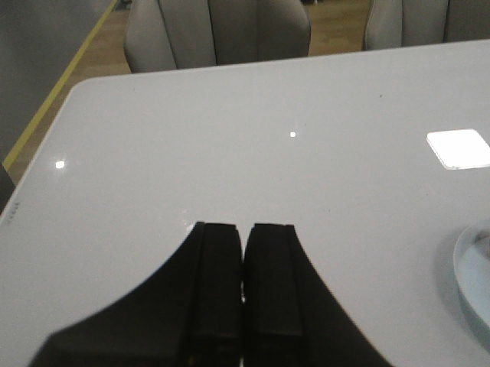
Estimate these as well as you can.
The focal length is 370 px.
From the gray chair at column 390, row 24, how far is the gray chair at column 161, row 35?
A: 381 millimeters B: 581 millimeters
B
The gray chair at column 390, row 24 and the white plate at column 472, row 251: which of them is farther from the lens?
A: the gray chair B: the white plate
A
